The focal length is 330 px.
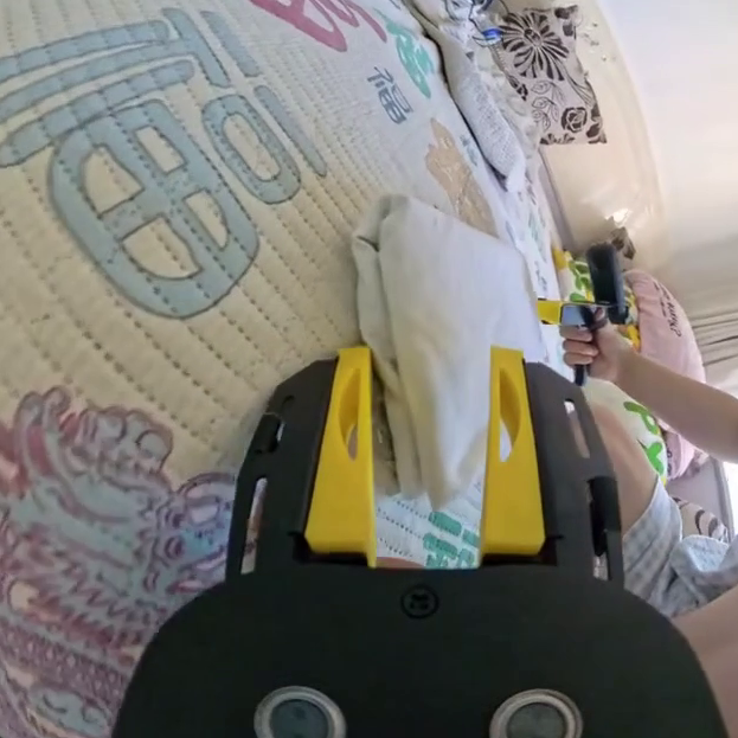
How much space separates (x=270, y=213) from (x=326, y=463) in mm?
119

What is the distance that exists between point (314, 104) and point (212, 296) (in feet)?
0.500

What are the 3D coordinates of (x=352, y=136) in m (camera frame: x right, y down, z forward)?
(-0.018, -0.162, 0.200)

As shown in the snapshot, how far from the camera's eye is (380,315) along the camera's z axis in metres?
0.170

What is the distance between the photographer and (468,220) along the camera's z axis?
346mm

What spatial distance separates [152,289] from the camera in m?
0.100

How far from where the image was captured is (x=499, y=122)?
47.7 cm

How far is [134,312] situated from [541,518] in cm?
12.9

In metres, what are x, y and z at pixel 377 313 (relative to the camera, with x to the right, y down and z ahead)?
(0.004, -0.029, 0.170)

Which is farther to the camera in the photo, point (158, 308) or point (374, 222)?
point (374, 222)

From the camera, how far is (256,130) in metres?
0.139

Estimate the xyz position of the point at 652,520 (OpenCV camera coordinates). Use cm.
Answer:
(39.5, 23.5, 33.8)

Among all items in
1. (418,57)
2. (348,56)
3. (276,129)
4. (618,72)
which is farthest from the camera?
(618,72)

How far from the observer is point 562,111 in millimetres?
896

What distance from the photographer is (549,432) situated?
7.9cm

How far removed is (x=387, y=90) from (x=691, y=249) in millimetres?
2152

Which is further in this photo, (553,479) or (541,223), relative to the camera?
(541,223)

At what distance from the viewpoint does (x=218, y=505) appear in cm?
10.7

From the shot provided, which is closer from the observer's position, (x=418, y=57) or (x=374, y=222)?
(x=374, y=222)

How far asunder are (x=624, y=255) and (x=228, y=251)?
6.041 ft

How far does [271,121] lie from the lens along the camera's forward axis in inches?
5.77

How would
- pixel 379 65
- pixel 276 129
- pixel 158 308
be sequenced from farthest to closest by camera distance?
pixel 379 65 → pixel 276 129 → pixel 158 308

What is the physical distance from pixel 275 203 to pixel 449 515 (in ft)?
0.706
